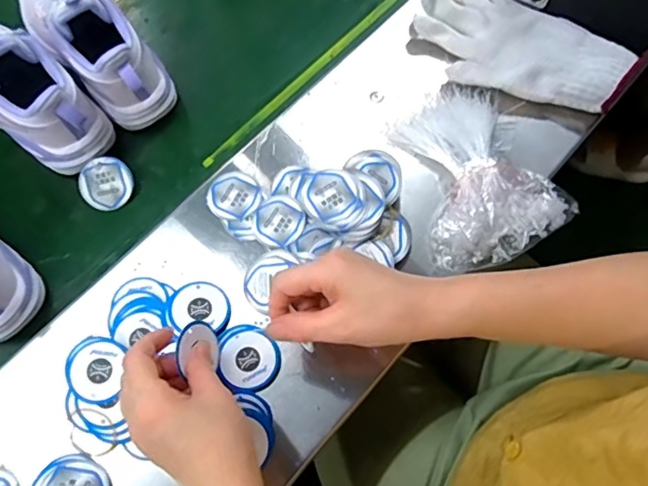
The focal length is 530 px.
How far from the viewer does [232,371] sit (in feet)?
1.396

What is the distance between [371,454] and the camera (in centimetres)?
51.5

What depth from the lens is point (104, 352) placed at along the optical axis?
42.7 cm

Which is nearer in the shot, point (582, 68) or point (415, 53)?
point (582, 68)

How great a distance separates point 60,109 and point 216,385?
275 mm

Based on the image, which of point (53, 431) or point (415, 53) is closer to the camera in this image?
point (53, 431)

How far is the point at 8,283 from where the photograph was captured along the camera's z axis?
0.445m

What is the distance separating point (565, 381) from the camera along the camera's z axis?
492 millimetres

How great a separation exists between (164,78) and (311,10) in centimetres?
17.8

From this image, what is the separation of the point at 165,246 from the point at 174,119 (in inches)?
6.03

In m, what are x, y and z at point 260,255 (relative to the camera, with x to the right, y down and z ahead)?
(-0.055, 0.011, 0.463)

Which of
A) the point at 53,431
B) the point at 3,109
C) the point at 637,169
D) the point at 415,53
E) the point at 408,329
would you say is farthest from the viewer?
the point at 637,169

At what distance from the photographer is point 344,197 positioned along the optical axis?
0.445 metres

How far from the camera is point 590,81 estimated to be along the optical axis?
49.1cm

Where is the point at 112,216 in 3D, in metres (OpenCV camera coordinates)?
(-0.202, -0.025, 0.510)

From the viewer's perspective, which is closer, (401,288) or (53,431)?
(401,288)

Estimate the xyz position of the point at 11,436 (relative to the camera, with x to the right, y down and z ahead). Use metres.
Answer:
(-0.245, 0.152, 0.418)

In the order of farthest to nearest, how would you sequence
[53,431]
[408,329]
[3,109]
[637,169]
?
[637,169]
[3,109]
[53,431]
[408,329]

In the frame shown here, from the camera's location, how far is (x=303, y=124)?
50.7cm

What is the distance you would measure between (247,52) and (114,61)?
0.496 feet

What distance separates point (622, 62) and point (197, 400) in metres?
0.472

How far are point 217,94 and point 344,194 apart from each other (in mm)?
206

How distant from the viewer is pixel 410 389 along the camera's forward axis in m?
0.547
